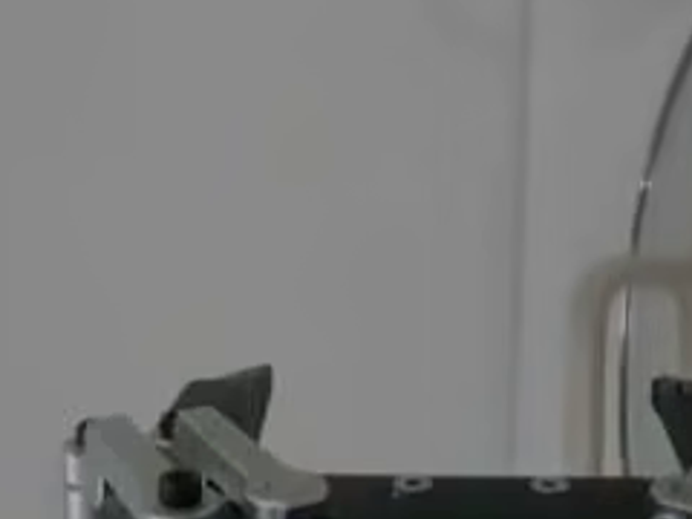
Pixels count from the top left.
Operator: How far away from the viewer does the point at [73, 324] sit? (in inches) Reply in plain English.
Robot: Measured from the camera, the point at [73, 324] is 22.2 inches away.
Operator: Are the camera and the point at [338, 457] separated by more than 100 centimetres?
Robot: Nope
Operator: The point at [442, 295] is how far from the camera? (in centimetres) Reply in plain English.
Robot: The depth of the point at [442, 295] is 57.6 centimetres.
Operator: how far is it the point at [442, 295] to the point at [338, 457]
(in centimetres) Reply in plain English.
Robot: The point at [442, 295] and the point at [338, 457] are 11.2 centimetres apart.
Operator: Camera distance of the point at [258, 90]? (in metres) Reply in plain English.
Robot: The camera sees the point at [258, 90] at a depth of 0.570 metres.
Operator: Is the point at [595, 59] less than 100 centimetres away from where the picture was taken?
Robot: Yep
